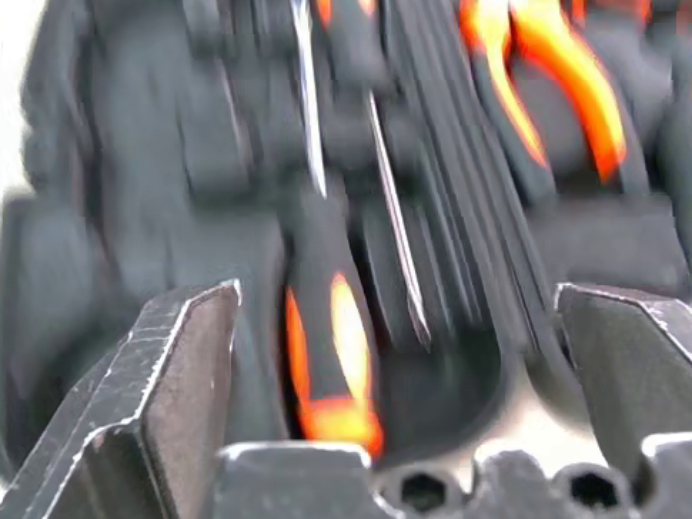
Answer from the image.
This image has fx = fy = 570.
For pixel x=472, y=271 and pixel x=672, y=481, which is farther from the camera? -> It's pixel x=472, y=271.
Estimate the distance that separates pixel x=500, y=161 and pixel x=381, y=217. A rough figure will do. -> My estimate is 4 cm.
Given pixel x=317, y=332 and pixel x=585, y=184, return the one farther from the camera. -> That's pixel x=585, y=184.
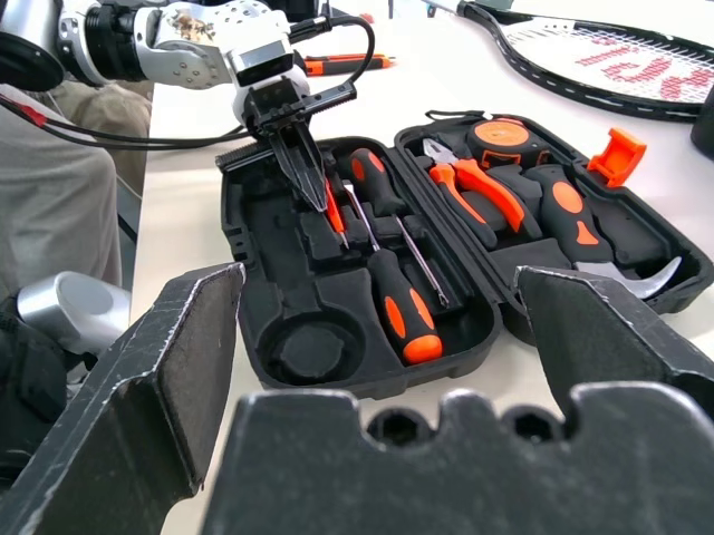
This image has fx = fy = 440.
For pixel x=165, y=157 and pixel x=252, y=300, which is farther from the camera? -> It's pixel x=165, y=157.
Estimate the distance that separates pixel x=252, y=300 and pixel x=275, y=133. A rough figure will do. -> My estimate is 13 cm.
Given pixel x=481, y=408 and pixel x=388, y=328, return the one farther from the camera. -> That's pixel x=388, y=328.
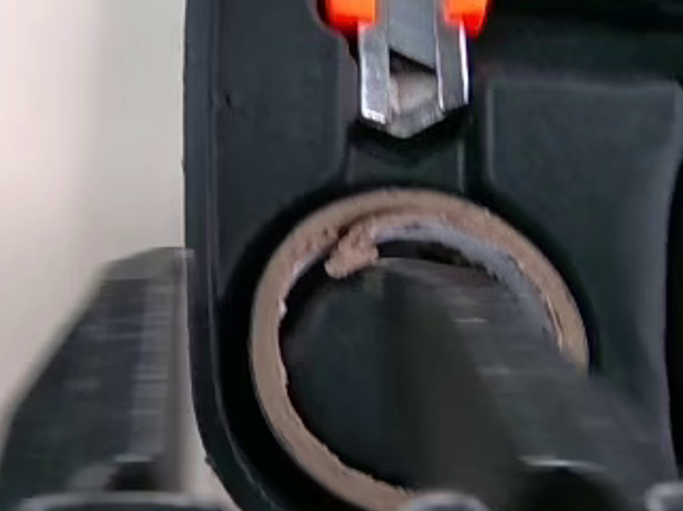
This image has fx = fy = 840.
For pixel x=613, y=269 and pixel x=103, y=460, which is farther from the camera? -> It's pixel x=613, y=269.
Estimate the distance that separates pixel x=501, y=218 and pixel x=103, y=460. A rough figure will do. -> My estimate is 9 cm.
Given pixel x=309, y=497 and pixel x=501, y=218, return the one farther from the camera. -> That's pixel x=501, y=218.
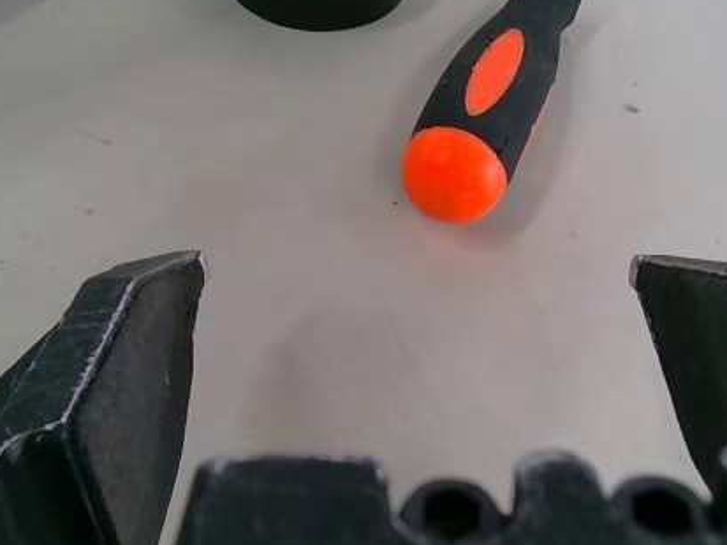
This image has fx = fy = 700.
For pixel x=481, y=76 and pixel x=127, y=405, which is farther from the camera? -> It's pixel x=481, y=76.
Estimate the distance that separates pixel x=481, y=76 and pixel x=127, y=405. A rough figure will do. -> My estimate is 11 cm.
Given pixel x=530, y=366 and pixel x=564, y=99, return the one farther from the camera. -> That's pixel x=564, y=99.
